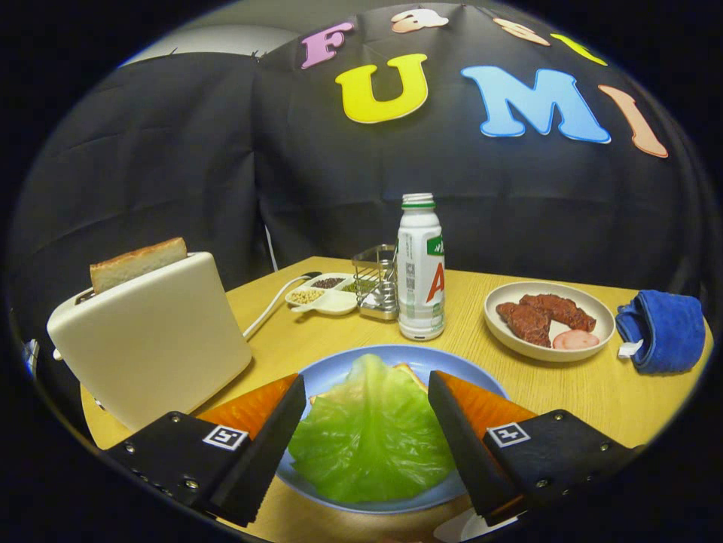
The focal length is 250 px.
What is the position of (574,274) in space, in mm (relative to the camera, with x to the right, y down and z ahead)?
(519, 2, 437)

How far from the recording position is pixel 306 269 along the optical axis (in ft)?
2.25

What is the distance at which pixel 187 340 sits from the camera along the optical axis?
0.19m

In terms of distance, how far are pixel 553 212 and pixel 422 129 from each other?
16.02 inches

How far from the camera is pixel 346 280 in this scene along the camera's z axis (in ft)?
1.69

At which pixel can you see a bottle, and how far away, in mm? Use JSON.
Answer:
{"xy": [420, 268], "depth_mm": 272}

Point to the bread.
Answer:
(410, 371)

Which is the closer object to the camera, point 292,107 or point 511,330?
point 511,330

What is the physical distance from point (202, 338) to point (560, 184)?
28.23 inches

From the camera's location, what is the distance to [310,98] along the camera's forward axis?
2.203 feet

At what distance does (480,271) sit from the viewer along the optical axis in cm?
57.7

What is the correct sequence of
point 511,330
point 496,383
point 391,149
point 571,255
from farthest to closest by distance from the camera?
point 391,149
point 571,255
point 511,330
point 496,383

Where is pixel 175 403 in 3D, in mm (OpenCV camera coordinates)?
(-190, 149, 159)

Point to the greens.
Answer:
[370, 434]

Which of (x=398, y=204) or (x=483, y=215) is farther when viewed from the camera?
(x=398, y=204)

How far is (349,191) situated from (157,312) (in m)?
0.65

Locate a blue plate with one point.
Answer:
(456, 369)

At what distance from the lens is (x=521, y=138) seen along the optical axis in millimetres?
406

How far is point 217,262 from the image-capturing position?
0.84 meters

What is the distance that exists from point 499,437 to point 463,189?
1.961 feet

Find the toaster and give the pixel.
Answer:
(151, 339)

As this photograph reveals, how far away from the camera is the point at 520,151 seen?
0.42 meters
